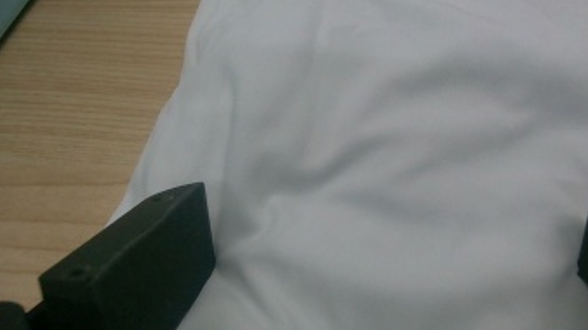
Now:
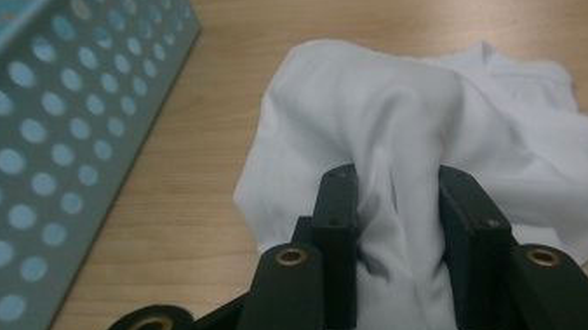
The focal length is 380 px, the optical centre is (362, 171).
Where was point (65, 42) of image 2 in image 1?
out of view
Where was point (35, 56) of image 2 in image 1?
out of view
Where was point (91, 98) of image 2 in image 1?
out of view
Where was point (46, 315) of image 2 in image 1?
out of view
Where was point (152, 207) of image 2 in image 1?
[26, 107]
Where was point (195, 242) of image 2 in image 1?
[89, 161]
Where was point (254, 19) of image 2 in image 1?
out of view
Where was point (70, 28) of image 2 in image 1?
out of view
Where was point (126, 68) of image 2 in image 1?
out of view
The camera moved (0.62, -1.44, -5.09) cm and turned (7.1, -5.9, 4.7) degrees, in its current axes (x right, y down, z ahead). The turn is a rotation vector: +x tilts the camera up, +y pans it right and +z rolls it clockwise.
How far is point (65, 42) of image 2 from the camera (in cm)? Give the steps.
Match in image 1: out of view, so can't triangulate
Depth by eye ≈ 16.2 cm
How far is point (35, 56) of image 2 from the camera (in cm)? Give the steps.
Match in image 1: out of view, so can't triangulate
Depth by eye ≈ 14.9 cm
